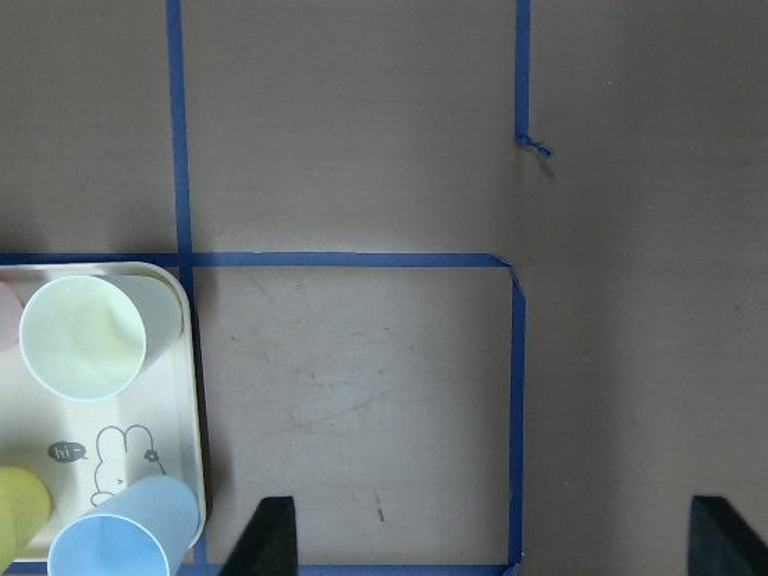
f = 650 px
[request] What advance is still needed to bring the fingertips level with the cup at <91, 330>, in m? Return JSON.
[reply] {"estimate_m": 0.307}
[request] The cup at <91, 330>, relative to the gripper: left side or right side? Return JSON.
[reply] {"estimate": "left"}
